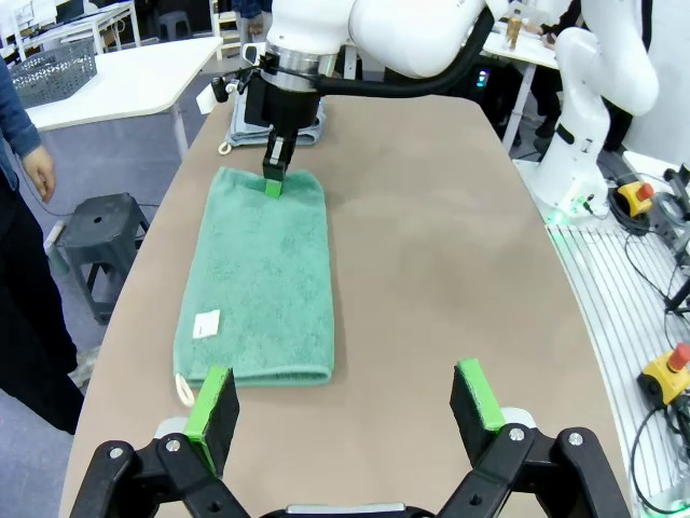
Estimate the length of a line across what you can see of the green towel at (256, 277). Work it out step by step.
Actual span ≈ 17.1 cm
Opposite edges: (189, 277), (330, 277)
Span in the image = 330 − 189 = 141 px
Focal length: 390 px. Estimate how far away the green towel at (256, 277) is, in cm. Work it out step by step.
Distance = focal length × actual span ÷ span in the image = 390 × 17.1 ÷ 141 = 47.3 cm
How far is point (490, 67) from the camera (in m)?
2.198
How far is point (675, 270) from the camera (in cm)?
65.5
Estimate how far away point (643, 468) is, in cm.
42.4
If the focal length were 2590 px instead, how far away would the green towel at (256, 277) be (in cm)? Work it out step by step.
Distance = focal length × actual span ÷ span in the image = 2590 × 17.1 ÷ 141 = 314.1 cm
